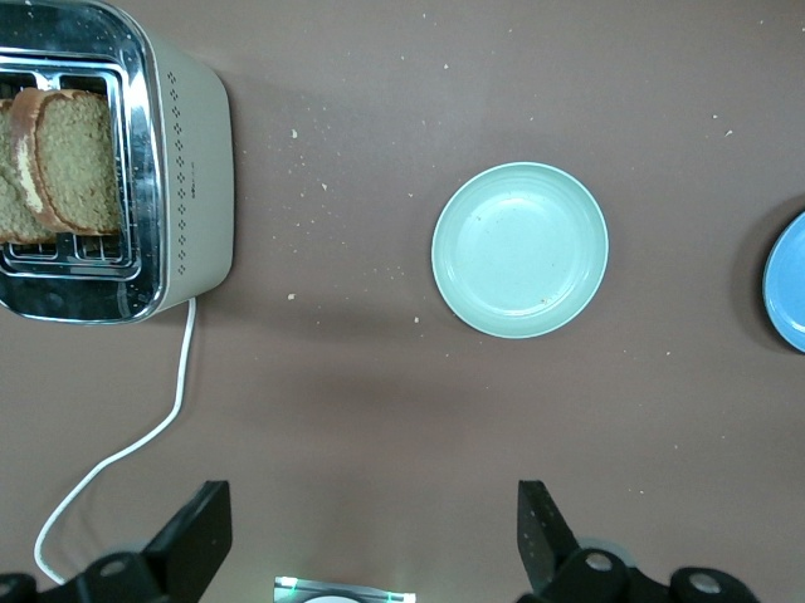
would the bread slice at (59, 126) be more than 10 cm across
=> No.
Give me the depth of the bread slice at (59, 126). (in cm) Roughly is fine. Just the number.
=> 34
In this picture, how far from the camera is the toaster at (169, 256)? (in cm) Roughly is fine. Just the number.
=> 40
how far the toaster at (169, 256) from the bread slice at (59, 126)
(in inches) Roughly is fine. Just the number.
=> 5
